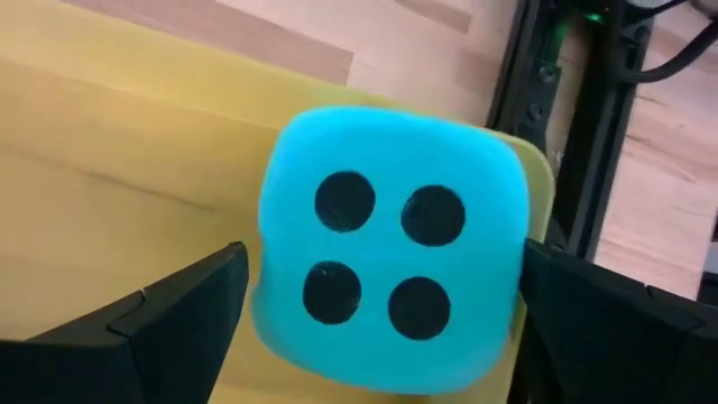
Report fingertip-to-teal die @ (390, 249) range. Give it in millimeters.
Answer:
5 mm
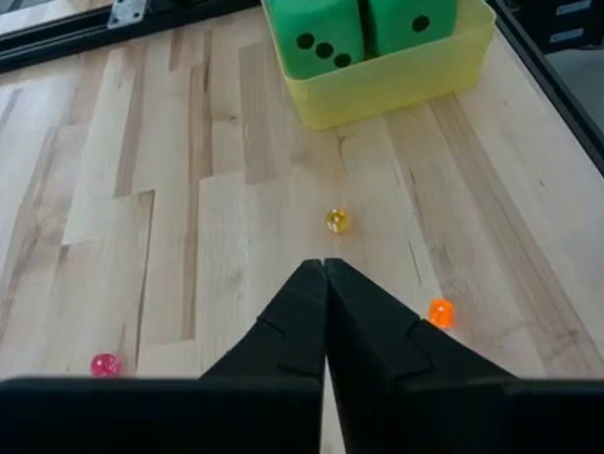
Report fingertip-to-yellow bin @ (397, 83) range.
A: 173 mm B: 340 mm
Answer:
B: 340 mm
